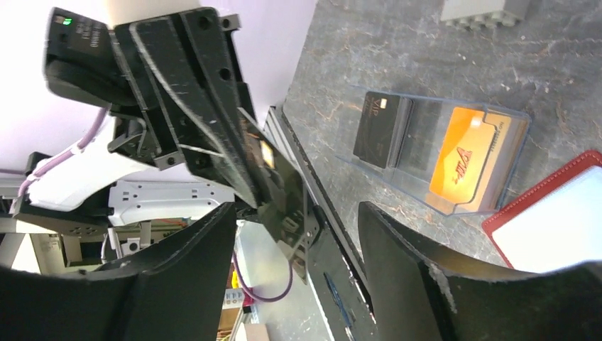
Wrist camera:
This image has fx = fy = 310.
The distance between the lens and pixel (558, 204) is 22.7 cm.
The 3D distance between pixel (138, 177) and pixel (583, 30) comes to 55.3 cm.
The distance between the lens and pixel (138, 177) is 49.4 cm.
Between pixel (74, 163) and pixel (174, 84), the one lying at greater depth is pixel (74, 163).
The estimated depth of pixel (350, 278) from the camera is 47.3 cm.
